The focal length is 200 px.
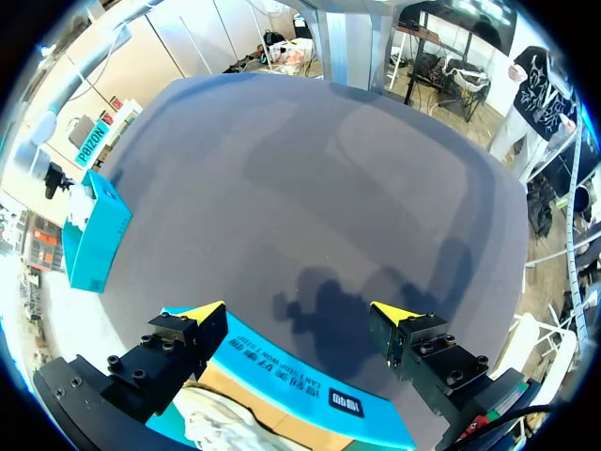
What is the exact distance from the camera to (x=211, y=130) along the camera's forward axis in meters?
0.474

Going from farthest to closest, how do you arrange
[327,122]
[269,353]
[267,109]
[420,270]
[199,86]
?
1. [199,86]
2. [267,109]
3. [327,122]
4. [420,270]
5. [269,353]

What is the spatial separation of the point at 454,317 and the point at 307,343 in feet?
0.884

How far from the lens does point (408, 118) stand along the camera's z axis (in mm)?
391

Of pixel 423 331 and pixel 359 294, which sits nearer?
pixel 423 331

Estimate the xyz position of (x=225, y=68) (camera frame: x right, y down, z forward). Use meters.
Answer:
(-0.972, -2.155, 1.851)

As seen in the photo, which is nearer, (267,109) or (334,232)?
(334,232)

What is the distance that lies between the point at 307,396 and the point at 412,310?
0.215m

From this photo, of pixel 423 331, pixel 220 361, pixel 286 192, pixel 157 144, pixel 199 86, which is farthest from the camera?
pixel 199 86

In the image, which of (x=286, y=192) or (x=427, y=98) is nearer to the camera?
(x=286, y=192)

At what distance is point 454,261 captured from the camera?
11.09 inches

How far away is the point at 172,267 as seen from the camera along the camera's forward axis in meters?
0.362

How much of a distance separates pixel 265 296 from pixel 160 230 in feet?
1.023

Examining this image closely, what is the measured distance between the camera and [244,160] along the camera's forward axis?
414mm

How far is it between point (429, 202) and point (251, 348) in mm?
396

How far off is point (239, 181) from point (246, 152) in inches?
3.14

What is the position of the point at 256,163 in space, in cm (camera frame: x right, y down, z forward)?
(-9.1, -14.2, 40.5)

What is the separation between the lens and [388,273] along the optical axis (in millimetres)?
299

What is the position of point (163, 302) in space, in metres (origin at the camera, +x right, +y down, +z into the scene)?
(-0.296, 0.158, 0.341)

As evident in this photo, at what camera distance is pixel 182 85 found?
660 millimetres

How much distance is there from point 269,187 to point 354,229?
182mm

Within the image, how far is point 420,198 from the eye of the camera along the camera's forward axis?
32.8 centimetres

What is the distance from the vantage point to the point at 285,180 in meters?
0.380
